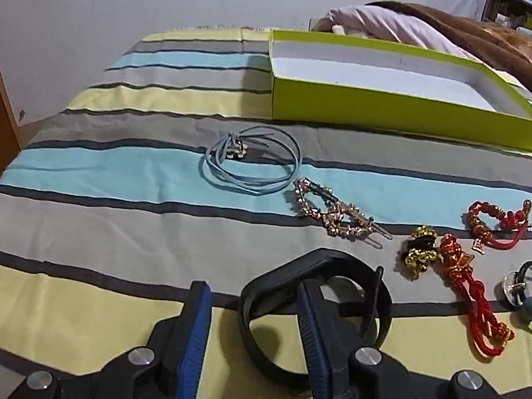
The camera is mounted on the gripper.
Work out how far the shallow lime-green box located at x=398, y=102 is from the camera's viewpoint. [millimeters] 237 millimeters
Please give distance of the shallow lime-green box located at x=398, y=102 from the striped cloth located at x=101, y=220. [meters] 0.220 meters
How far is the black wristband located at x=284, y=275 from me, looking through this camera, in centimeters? 13.9 centimeters
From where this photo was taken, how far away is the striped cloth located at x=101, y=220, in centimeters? 17.5 centimeters
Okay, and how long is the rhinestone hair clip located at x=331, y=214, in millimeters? 50 millimeters
